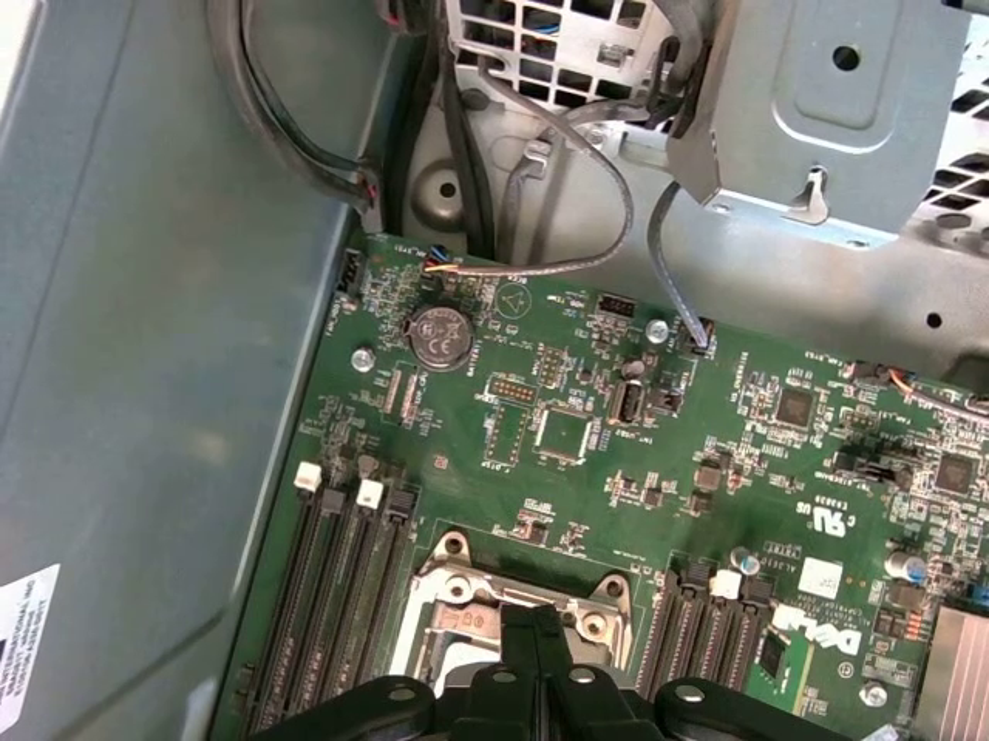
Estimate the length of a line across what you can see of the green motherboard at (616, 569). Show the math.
True size ≈ 22.6 cm
Opposite edges: (281, 480), (928, 652)
Size in the image = √((928 - 281)² + (652 - 480)²) = 669 px
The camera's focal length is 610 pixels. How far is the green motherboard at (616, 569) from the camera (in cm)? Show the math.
Distance from the camera = focal length · true size / size in the image = 610 · 22.6 / 669 = 20.6 cm
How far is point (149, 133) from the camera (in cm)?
10.1
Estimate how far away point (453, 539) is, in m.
0.207
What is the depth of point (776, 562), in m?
0.205
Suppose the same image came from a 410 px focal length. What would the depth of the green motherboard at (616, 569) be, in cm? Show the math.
Distance from the camera = focal length · true size / size in the image = 410 · 22.6 / 669 = 13.9 cm
